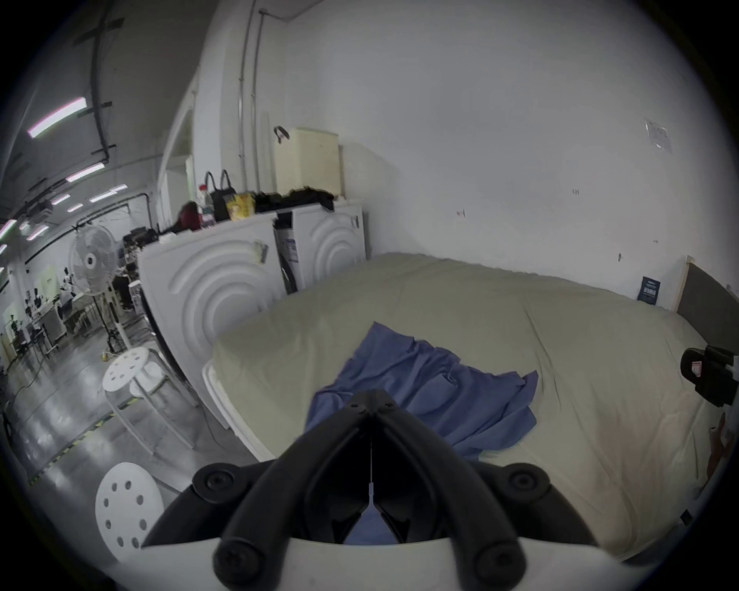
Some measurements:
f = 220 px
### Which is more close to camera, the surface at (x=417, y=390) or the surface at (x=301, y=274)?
The surface at (x=417, y=390)

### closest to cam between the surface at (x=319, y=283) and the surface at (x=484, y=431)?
The surface at (x=484, y=431)

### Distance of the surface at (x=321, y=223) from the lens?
Around 1044 mm

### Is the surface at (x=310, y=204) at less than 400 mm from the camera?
No

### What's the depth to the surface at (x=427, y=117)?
Around 963 mm

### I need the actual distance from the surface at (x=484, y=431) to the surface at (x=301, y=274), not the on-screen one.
Around 944 mm

